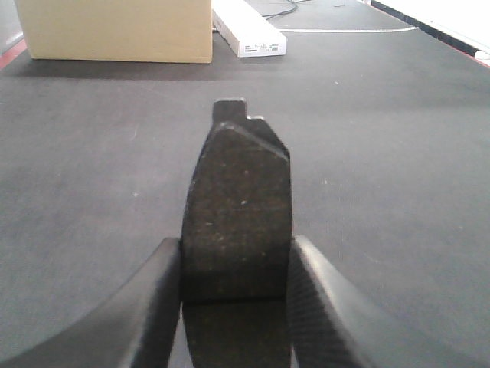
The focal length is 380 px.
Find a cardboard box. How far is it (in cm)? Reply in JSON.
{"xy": [169, 31], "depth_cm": 92.1}
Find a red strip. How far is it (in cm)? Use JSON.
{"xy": [17, 49], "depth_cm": 100.9}
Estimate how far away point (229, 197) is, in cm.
12.1
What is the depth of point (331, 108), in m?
0.77
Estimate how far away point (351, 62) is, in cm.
101.3
